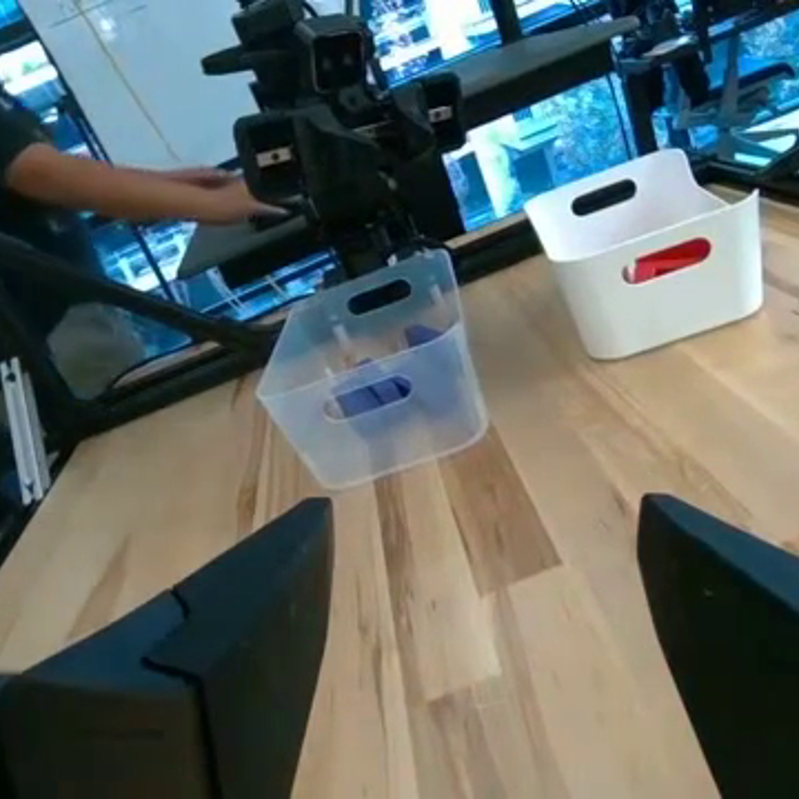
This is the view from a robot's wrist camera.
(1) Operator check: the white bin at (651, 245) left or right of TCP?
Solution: right
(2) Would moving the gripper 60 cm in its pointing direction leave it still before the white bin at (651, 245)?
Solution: no
